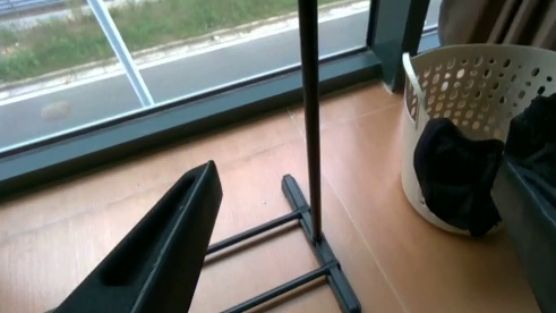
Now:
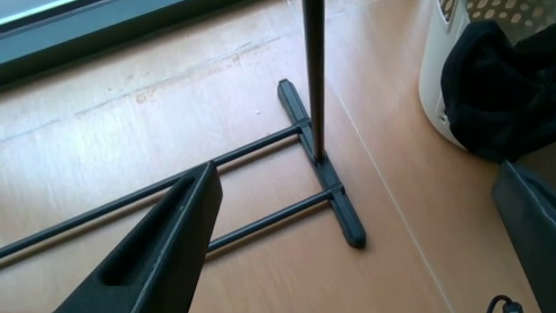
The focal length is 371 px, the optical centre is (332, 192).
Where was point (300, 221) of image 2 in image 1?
[300, 296]
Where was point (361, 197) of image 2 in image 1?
[355, 274]
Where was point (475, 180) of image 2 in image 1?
[455, 257]
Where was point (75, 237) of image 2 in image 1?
hidden
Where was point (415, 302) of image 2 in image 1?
out of view
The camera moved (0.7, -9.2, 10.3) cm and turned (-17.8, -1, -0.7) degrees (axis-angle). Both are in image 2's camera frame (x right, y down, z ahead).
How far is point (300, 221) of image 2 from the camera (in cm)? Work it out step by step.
In image 1: (300, 296)
Lens distortion: small
Without the rotation = (300, 296) rotated by (17.8, 1, 0.7) degrees = (307, 178)
Disparity in y = 178 - 221 = -43 px
Pixels from centre = 178 - 192 = -14 px
Depth = (focal length * move down - pixels from centre * move ahead) / disparity = (371 * (-9.2) - (-14) * 10.3) / (-43) = (-3413.2 - (-144.2)) / (-43) = -3269 / (-43) = 76.0 cm
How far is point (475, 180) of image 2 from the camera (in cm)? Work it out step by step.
In image 1: (455, 257)
Lens distortion: small
Without the rotation = (455, 257) rotated by (17.8, 1, 0.7) degrees = (461, 142)
Disparity in y = 142 - 180 = -38 px
Pixels from centre = 142 - 192 = -50 px
Depth = (focal length * move down - pixels from centre * move ahead) / disparity = (371 * (-9.2) - (-50) * 10.3) / (-38) = (-3413.2 - (-515)) / (-38) = -2898.2 / (-38) = 76.3 cm
